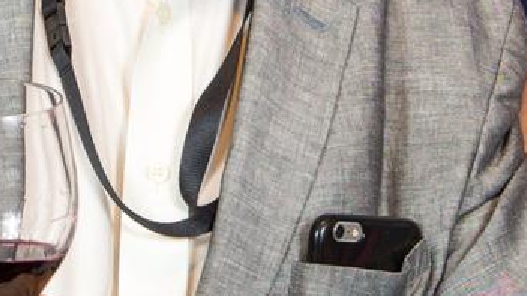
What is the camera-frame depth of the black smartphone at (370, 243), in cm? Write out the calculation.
Opposite edges: (308, 231), (420, 241)
True size parallel to the image plane: about 14.3 cm
Size in the image = sqrt((420 - 308)^2 + (241 - 231)^2) = 112 px
Focal length: about 1860 px
Depth = focal length * true size / size in the image = 1860 * 14.3 / 112 = 237.5 cm
